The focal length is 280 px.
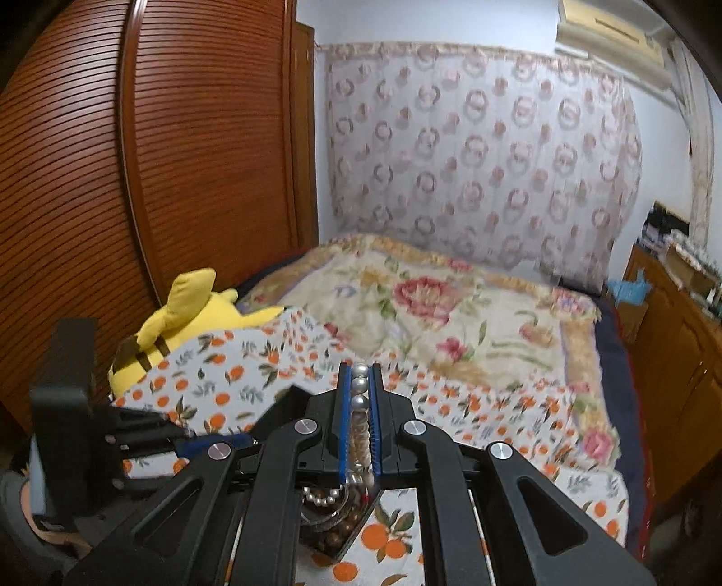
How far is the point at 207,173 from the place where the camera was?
0.751 m

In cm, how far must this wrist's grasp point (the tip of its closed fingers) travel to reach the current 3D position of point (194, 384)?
31.4

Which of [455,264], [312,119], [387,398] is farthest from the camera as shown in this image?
[312,119]

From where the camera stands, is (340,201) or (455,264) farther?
(340,201)

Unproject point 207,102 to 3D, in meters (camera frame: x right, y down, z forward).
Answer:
(-0.496, -0.658, 0.625)

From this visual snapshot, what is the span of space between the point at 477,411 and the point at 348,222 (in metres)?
1.923

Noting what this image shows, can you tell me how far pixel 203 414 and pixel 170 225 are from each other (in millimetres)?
674

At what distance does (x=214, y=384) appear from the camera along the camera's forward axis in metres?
0.331

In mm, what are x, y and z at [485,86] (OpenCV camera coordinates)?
(804, -1393, 1229)

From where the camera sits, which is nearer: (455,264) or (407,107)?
(455,264)

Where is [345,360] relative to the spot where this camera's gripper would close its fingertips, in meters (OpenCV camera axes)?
(-0.035, 0.101, 0.540)

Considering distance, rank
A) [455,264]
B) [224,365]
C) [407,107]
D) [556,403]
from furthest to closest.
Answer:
[407,107]
[455,264]
[556,403]
[224,365]

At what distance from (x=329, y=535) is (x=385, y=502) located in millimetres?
77

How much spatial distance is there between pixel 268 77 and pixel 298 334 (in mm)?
1012

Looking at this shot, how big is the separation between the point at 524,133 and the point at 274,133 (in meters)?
1.484

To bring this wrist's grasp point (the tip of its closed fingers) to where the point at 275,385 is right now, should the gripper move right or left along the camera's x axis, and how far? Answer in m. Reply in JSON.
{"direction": "left", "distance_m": 0.109}

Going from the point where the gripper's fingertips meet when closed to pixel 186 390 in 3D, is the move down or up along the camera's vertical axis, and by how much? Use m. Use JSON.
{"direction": "down", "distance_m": 0.083}

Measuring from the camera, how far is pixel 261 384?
0.336 m

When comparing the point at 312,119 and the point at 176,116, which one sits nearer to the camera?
the point at 176,116

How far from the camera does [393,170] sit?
1.829 m

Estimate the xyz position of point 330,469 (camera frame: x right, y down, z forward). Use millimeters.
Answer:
(-8, 45, 67)

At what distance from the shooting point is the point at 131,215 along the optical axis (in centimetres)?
57.6

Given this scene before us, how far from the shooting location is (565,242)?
1.483 m

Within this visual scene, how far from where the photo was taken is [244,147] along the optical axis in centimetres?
85.2

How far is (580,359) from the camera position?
70.2cm

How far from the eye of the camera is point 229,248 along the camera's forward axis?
3.108ft

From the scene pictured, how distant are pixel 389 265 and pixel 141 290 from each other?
993mm
